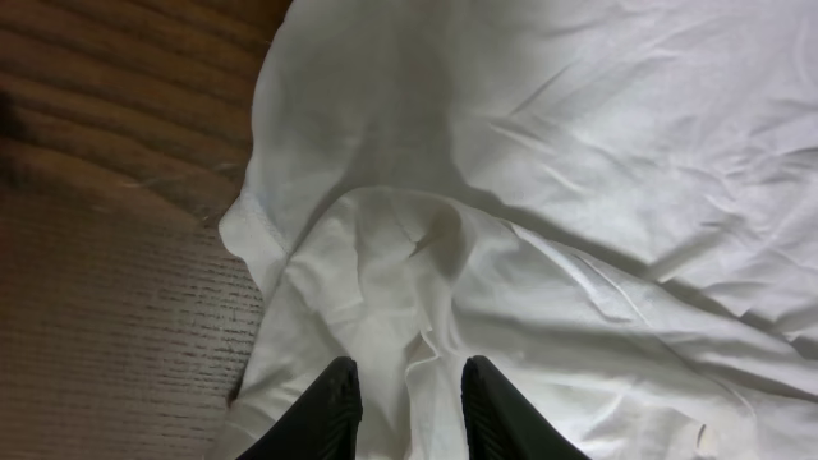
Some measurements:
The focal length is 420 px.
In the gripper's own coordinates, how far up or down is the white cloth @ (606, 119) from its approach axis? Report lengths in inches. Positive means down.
-1.5
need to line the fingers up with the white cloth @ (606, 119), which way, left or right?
right
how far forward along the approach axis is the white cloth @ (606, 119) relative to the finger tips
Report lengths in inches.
4.1
